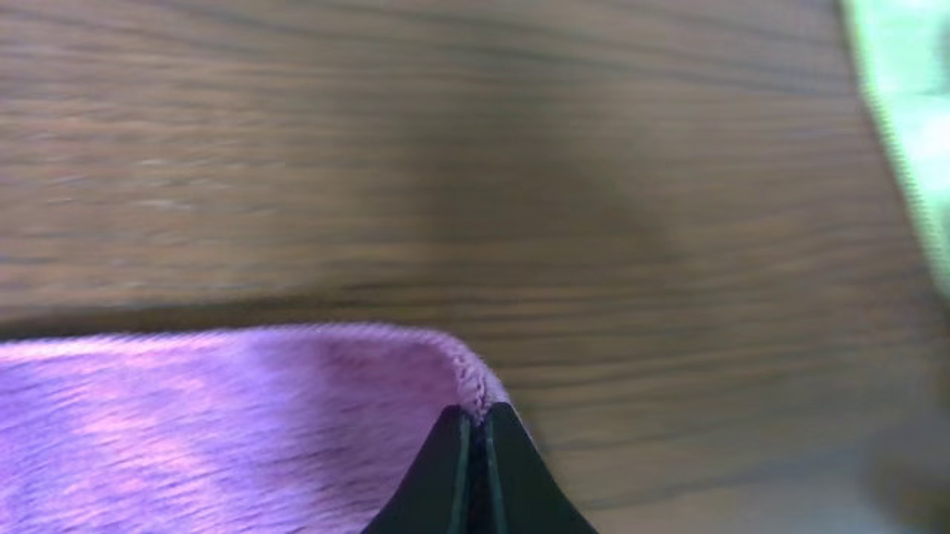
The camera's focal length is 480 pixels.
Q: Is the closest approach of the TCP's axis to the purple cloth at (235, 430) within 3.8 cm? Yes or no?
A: no
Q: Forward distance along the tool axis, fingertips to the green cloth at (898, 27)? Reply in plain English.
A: The approach-axis offset between the TCP and the green cloth at (898, 27) is 18 cm.
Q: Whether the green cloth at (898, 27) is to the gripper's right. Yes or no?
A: yes
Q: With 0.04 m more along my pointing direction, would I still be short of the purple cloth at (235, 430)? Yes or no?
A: no
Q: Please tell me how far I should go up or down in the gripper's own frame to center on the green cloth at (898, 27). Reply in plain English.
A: For the arm to point straight at the green cloth at (898, 27), its up/down shift in the gripper's frame is 8 cm up.
